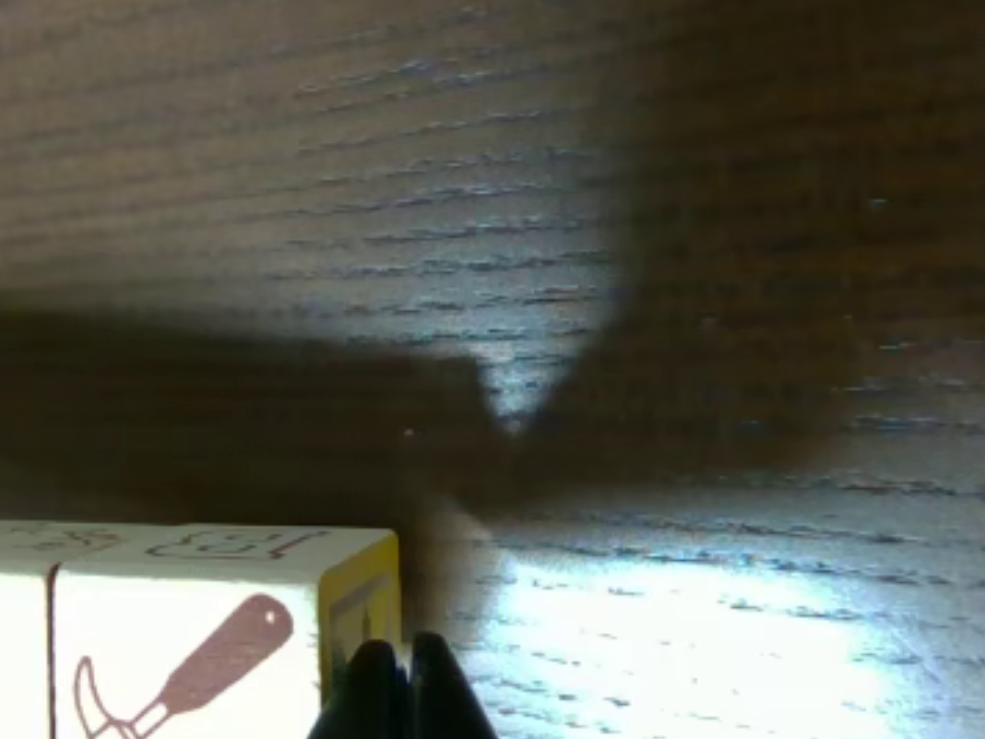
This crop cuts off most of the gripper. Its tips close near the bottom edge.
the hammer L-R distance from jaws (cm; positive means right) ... -1.2
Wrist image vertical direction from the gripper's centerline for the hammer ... up
